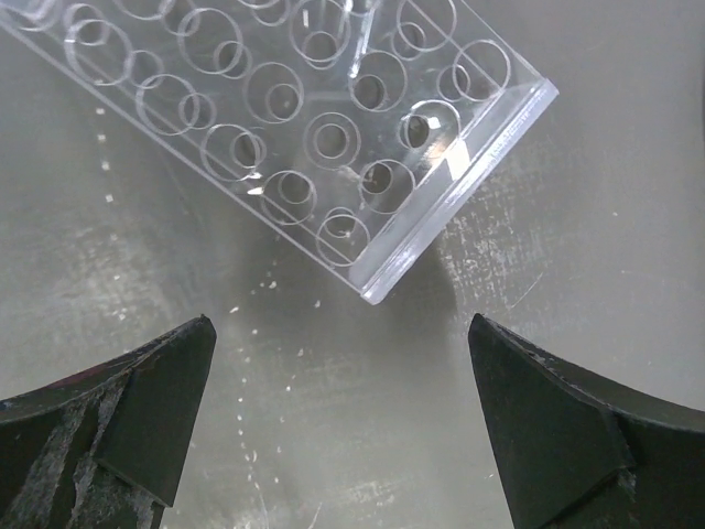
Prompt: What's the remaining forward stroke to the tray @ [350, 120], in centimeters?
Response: approximately 4.9 centimeters

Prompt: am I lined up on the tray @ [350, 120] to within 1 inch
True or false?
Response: false

